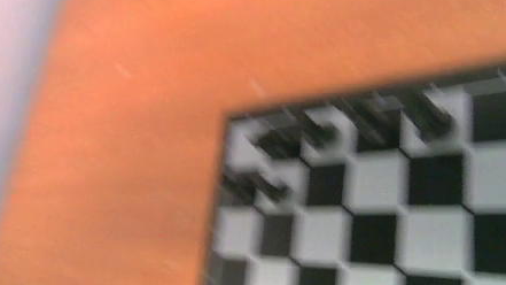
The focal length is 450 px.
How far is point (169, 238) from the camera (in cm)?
37.5
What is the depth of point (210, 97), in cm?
39.3
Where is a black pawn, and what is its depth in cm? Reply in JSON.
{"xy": [434, 123], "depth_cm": 22.6}
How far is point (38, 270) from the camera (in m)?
0.502
